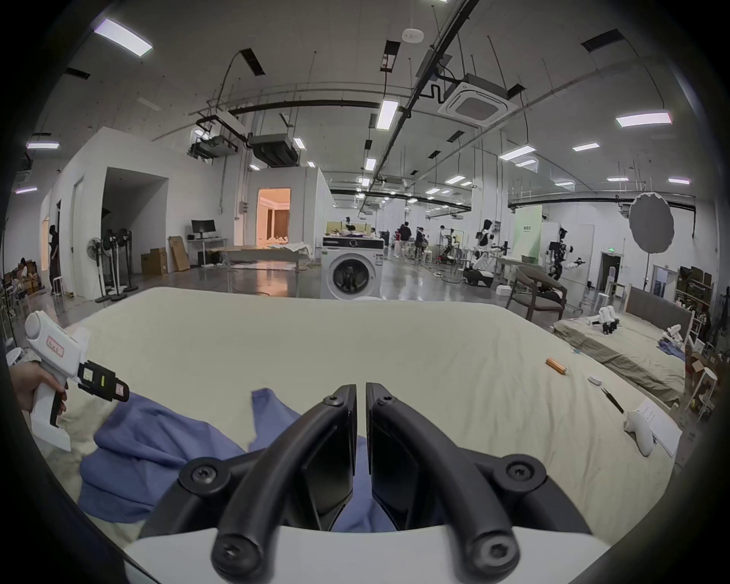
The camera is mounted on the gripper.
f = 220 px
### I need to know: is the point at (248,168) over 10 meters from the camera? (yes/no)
no

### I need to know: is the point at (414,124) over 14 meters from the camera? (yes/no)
no

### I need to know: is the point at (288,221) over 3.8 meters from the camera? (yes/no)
yes

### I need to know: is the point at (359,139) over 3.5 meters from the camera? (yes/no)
yes

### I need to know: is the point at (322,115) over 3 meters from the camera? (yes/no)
yes

